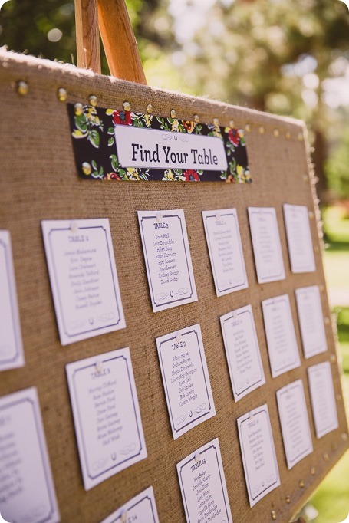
Does the white text banner on floral fabric at x=168, y=149 fall at a range of less than 2000 millimetres from the camera?
Answer:
yes
Tell me the distance from the viewpoint to the white escort card at x=106, y=415.
Answer:
about 1075 millimetres
I want to know how far the spot at pixel x=22, y=360 is from the camera.
Answer:
about 992 millimetres
The spot at pixel x=24, y=225 — depth?
Answer:
about 1012 millimetres
What is the depth value of the spot at pixel x=83, y=106?
Answer:
about 1111 millimetres
Depth of the spot at pixel x=97, y=114 from the viewer?
Answer:
about 1129 millimetres
